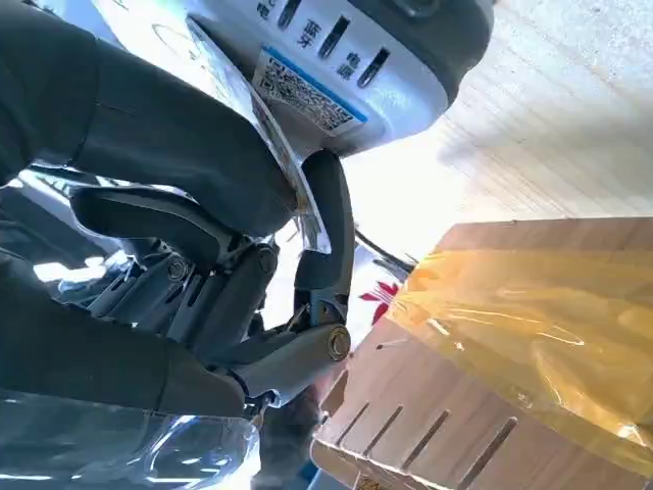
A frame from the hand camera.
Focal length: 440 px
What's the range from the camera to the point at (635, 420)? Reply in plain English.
From where the picture was taken, the point at (635, 420) is about 0.088 m away.
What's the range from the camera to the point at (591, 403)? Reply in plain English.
From where the picture was taken, the point at (591, 403) is about 0.098 m away.
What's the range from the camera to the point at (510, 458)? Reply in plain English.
From where the picture was taken, the point at (510, 458) is about 0.107 m away.
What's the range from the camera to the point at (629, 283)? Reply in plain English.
From where the picture was taken, the point at (629, 283) is about 0.110 m away.
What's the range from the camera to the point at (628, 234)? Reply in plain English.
From where the picture was taken, the point at (628, 234) is about 0.120 m away.
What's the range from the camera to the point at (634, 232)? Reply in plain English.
From where the picture was taken, the point at (634, 232) is about 0.119 m away.
